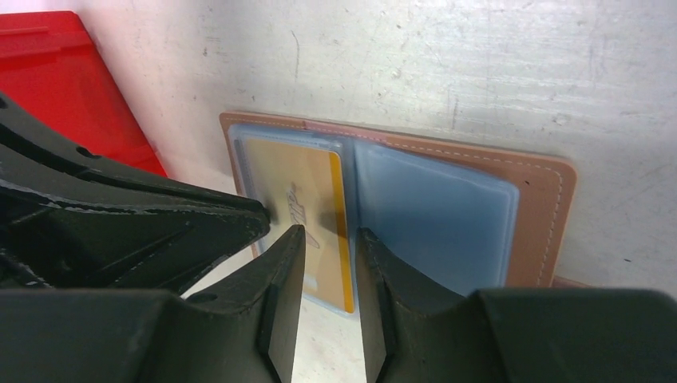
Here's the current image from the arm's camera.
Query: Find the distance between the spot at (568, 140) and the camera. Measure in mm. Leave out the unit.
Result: 92
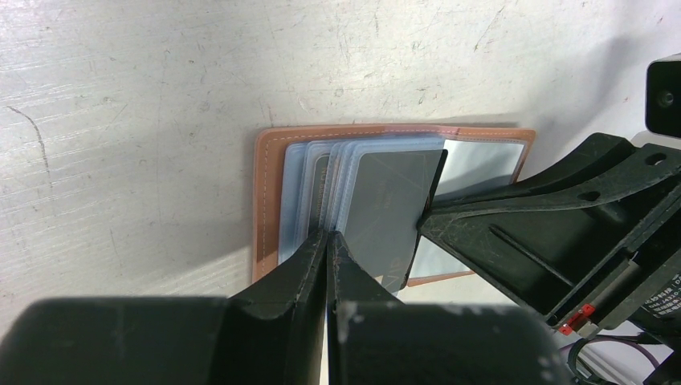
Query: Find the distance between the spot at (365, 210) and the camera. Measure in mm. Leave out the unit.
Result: 158
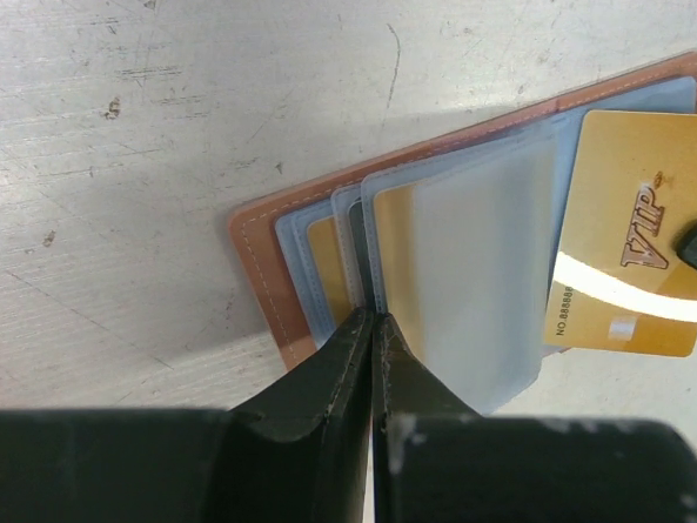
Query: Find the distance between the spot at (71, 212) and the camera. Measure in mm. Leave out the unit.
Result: 119
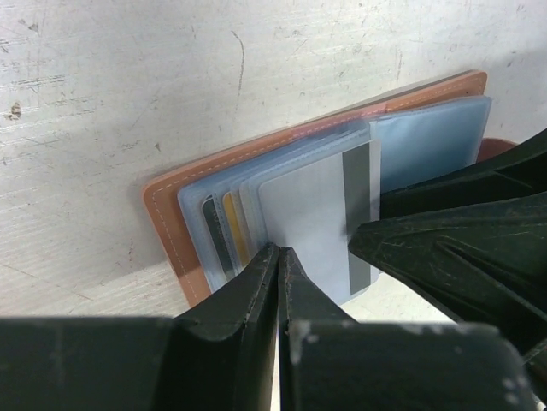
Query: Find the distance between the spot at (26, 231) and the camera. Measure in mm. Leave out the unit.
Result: 120
